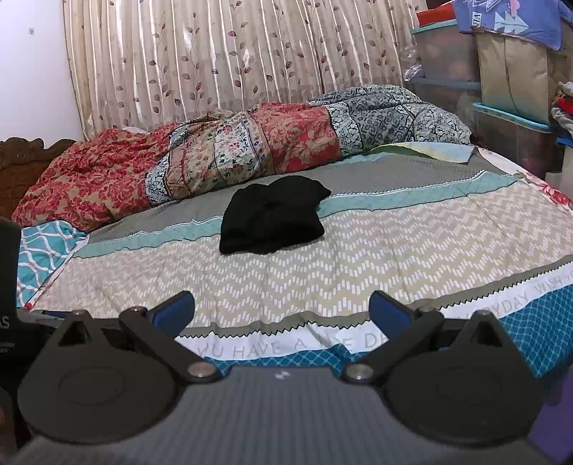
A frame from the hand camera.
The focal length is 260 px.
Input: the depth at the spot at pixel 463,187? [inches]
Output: 19.8 in
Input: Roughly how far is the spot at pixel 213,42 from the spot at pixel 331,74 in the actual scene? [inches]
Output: 25.4 in
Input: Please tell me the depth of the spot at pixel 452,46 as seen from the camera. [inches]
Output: 29.6 in
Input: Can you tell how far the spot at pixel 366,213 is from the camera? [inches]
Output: 19.8 in
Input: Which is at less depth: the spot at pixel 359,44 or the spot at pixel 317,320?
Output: The spot at pixel 317,320
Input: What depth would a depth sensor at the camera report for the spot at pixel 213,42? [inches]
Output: 43.1 in
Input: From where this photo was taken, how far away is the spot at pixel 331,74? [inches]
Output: 48.7 in
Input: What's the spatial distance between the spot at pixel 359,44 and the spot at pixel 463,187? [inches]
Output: 43.2 in
